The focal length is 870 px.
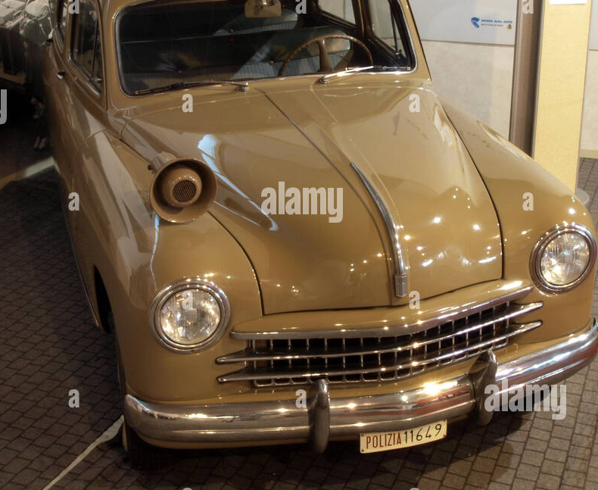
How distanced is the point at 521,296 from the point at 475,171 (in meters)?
0.55

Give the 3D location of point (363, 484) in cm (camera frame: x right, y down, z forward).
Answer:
(24, 90, 328)

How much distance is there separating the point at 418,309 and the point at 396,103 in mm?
1201

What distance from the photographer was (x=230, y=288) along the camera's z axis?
2.77 meters

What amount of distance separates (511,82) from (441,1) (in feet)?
2.77

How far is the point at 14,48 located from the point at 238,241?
153 inches

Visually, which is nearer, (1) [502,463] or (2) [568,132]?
(1) [502,463]

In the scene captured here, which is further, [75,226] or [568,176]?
[568,176]

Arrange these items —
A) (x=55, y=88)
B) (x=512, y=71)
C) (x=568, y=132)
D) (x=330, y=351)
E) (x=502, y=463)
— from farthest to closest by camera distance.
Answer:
(x=512, y=71), (x=568, y=132), (x=55, y=88), (x=502, y=463), (x=330, y=351)

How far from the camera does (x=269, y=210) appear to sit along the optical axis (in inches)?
119

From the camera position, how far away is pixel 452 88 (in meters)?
7.03

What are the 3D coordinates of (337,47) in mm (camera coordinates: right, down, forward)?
(179, -926, 4059)

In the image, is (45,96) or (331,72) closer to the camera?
(331,72)

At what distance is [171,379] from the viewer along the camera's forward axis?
282 centimetres

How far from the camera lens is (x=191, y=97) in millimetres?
3708

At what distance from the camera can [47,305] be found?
460 cm

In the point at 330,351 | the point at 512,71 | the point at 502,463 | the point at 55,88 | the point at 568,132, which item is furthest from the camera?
the point at 512,71

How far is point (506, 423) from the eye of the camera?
3630mm

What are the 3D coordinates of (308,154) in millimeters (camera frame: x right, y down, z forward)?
(36, -341, 3281)

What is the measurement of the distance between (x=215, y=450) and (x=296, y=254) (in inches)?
40.2

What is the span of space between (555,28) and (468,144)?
7.21 feet

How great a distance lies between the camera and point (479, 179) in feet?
10.7

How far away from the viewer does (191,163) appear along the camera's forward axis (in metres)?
2.82
